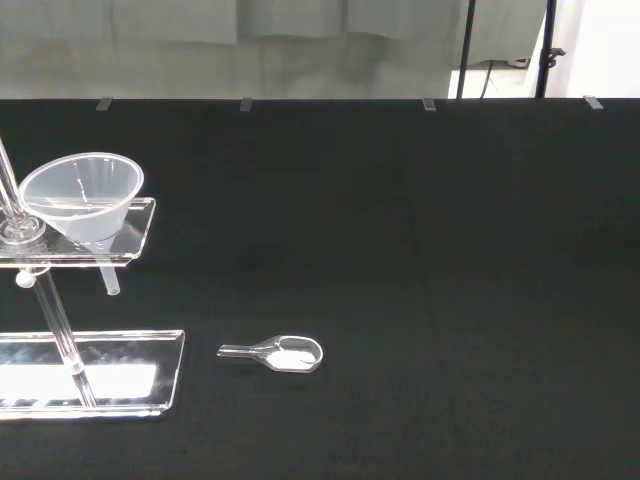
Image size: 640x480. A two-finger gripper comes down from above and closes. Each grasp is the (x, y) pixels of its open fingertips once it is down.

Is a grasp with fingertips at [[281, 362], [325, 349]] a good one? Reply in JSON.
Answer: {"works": false, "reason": "slips"}

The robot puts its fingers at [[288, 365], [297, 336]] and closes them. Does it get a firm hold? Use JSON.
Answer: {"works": true}

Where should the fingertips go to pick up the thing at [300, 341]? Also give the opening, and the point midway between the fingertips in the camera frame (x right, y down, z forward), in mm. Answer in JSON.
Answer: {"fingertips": [[292, 370], [316, 331]], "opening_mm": 56, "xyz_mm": [-18, 113, 625]}

